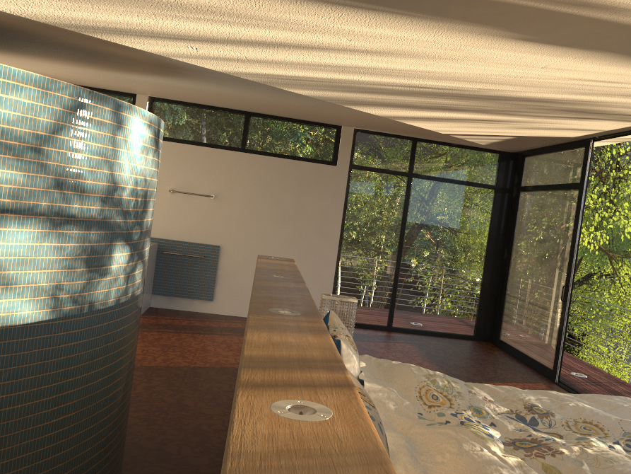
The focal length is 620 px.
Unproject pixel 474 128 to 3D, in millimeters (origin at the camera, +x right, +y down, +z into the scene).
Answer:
(1311, -895, 5073)

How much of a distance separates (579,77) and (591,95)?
0.61 m

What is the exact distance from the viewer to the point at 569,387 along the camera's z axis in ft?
19.8

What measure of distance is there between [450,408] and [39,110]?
78.1 inches

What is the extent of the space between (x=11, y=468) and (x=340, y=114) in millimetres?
3381

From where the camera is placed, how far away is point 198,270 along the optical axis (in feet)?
24.9

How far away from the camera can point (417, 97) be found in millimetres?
3458

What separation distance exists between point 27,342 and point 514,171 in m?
6.91

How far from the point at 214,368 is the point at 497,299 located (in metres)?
4.26

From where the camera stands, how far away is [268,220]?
765 cm

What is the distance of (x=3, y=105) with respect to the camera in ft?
6.48

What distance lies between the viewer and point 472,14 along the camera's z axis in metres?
1.89

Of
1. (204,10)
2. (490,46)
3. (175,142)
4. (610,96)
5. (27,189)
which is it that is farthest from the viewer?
(175,142)

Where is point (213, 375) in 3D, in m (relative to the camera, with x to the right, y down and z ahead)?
(-0.81, 1.10, 5.05)

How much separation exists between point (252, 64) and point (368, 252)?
5.45 meters

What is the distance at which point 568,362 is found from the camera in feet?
24.0

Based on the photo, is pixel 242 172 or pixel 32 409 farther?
pixel 242 172

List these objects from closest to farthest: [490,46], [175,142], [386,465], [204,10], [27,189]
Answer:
[386,465] < [204,10] < [27,189] < [490,46] < [175,142]

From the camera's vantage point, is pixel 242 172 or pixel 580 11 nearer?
pixel 580 11

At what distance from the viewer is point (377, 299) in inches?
312

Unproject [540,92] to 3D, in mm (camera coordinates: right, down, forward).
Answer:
(1228, -788, 3329)

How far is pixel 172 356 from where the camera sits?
17.9 ft

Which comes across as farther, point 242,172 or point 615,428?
point 242,172
